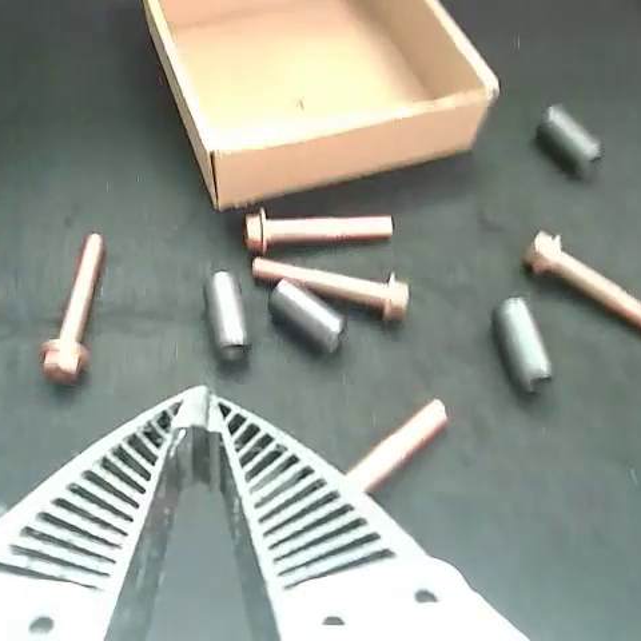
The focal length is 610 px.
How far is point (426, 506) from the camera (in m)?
0.240
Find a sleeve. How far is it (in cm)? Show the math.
Position in the image: (226, 314)
Edges: (220, 270), (233, 360)
Span in pixels = sqrt((233 - 220)^2 + (360 - 270)^2) = 91 px
True span: about 4.0 cm
Distance from the camera = focal length * true span / span in pixels = 610 * 4.0 / 91 = 26.8 cm
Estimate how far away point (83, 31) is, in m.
0.369
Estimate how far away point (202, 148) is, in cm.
28.8
